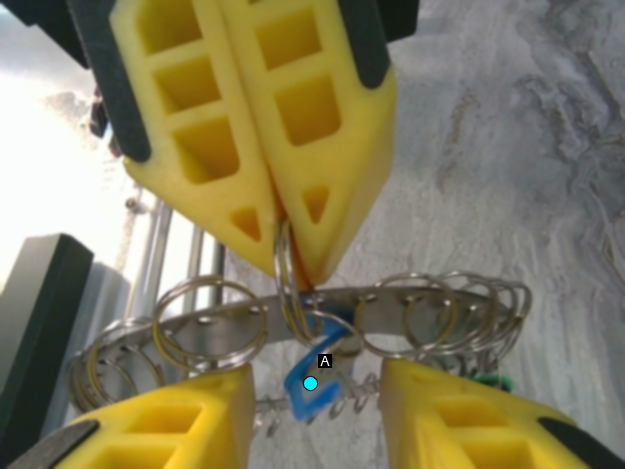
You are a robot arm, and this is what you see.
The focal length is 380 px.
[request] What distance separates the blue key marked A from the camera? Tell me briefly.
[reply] Maybe 9.4 centimeters.
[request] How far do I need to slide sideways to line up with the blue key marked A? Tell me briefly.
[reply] Estimate: 0.2 centimeters left.
